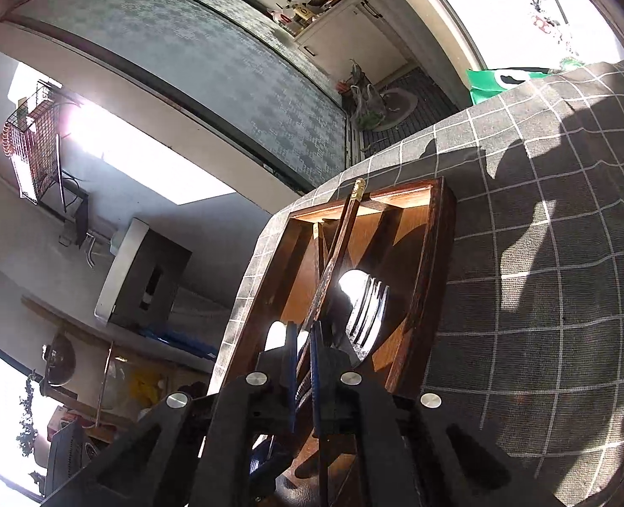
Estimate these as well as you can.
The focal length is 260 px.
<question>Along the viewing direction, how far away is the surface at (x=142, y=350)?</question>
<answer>36.4 in</answer>
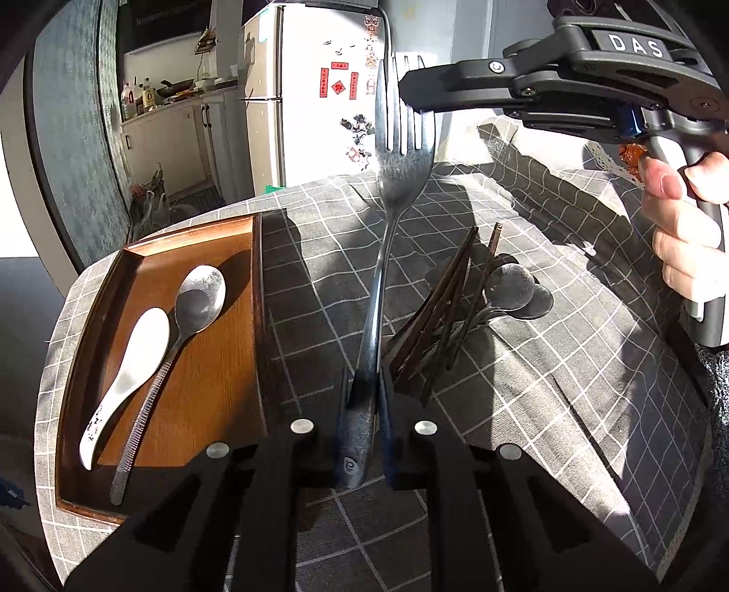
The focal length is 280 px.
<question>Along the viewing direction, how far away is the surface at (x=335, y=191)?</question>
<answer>13.6 in</answer>
